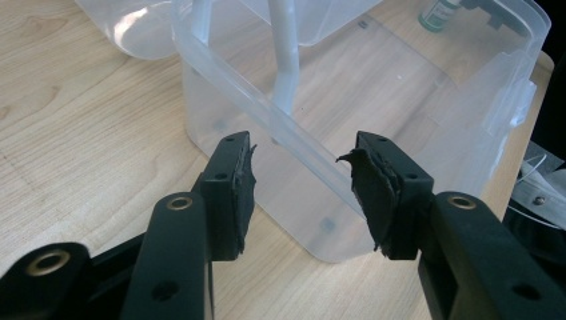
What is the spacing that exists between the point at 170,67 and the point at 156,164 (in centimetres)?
9.9

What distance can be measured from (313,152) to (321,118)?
5.99 inches

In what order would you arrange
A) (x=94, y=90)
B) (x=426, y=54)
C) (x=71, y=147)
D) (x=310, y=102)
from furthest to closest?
1. (x=426, y=54)
2. (x=310, y=102)
3. (x=94, y=90)
4. (x=71, y=147)

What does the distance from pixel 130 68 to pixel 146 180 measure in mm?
108

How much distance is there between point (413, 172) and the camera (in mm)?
82

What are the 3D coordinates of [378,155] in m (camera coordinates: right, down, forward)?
(0.031, -0.001, 0.094)

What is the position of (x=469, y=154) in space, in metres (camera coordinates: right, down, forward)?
(0.116, -0.003, 0.178)

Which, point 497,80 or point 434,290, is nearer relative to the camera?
point 434,290

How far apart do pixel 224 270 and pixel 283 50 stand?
144 mm

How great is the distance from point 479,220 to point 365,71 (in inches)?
11.47

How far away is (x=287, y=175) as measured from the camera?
0.24 meters

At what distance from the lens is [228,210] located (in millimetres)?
80

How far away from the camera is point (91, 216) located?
0.612ft

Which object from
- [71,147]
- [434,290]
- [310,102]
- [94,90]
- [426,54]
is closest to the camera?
[434,290]

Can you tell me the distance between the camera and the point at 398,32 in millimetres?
388

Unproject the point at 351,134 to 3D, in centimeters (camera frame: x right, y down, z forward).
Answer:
(6.8, -2.4, 27.8)

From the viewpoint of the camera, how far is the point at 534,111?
38.5cm

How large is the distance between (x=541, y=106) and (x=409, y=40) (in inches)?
9.30

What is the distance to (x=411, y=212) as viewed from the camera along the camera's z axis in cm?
8.0

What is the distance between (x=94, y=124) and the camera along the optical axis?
21.6cm

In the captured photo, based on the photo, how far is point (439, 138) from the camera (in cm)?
27.0

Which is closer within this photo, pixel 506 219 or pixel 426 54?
pixel 506 219
